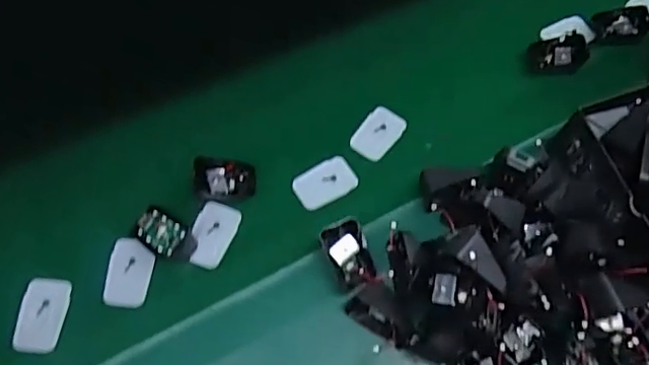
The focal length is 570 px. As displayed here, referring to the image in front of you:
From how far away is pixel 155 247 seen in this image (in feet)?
1.939

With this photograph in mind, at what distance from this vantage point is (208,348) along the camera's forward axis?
0.568 metres

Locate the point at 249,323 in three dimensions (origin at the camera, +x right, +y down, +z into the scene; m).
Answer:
(-0.076, 0.144, 0.582)

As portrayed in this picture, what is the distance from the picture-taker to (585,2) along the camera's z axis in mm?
930

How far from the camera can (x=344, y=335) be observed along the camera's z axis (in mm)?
577

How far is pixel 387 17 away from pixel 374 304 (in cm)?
58.2

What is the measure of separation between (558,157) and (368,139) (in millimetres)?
218

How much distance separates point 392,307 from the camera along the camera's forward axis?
572mm

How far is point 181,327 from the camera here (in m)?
0.575

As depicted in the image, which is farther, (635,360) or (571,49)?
(571,49)

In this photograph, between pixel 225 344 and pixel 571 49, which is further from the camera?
pixel 571 49

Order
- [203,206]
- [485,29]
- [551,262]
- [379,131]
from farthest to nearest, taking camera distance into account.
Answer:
[485,29] → [379,131] → [203,206] → [551,262]

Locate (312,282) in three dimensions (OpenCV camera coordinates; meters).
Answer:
(-0.012, 0.104, 0.595)

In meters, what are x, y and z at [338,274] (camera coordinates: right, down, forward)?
(0.014, 0.096, 0.595)

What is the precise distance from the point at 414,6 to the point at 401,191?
17.62 inches

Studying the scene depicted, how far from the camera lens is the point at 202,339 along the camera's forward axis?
0.571 m

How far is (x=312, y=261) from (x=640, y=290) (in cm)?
32.7

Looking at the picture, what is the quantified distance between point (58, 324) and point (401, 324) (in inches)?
13.64

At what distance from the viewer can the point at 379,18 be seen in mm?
981

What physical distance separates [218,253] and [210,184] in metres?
0.078

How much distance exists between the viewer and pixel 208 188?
0.631 m

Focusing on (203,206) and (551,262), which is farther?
(203,206)

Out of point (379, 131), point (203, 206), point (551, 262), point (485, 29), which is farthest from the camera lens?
point (485, 29)
